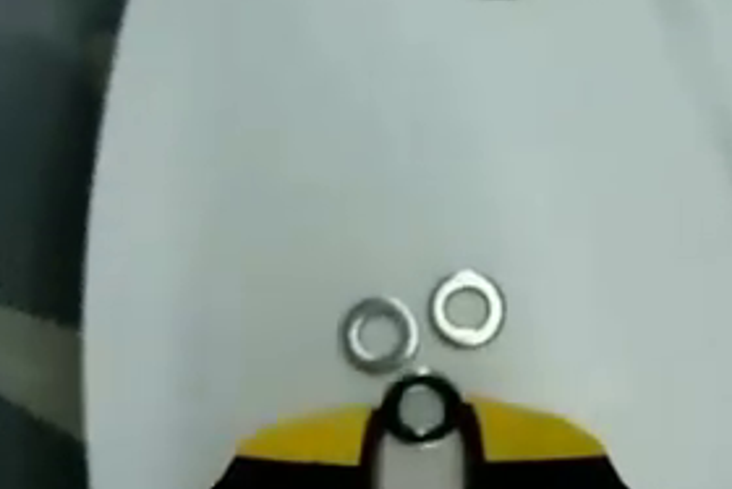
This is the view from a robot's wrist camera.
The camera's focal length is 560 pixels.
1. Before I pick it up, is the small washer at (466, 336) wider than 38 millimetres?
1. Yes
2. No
2. No
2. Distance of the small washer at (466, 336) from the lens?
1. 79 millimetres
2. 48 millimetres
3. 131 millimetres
3. 131 millimetres
